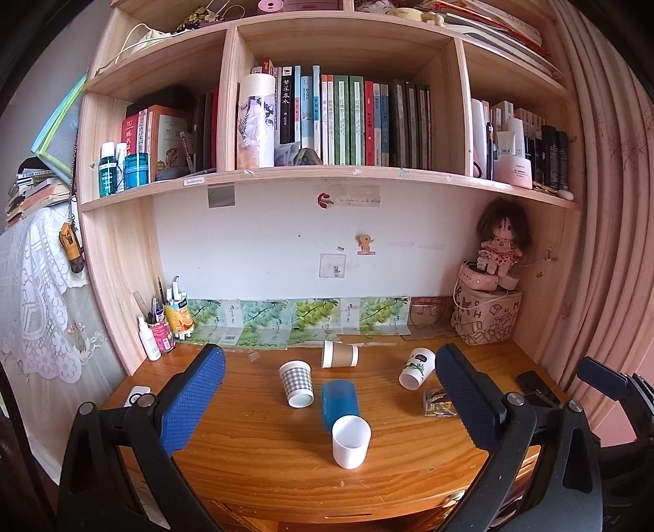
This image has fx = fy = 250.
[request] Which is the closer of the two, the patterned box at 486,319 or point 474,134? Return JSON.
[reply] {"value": "point 474,134"}
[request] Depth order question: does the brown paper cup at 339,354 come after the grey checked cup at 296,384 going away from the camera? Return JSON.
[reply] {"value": true}
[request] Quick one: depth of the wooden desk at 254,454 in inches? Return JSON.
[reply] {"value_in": 13.8}
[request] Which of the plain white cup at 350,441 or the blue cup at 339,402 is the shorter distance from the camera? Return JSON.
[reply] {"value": "plain white cup"}
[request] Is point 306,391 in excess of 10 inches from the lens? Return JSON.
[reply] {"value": true}
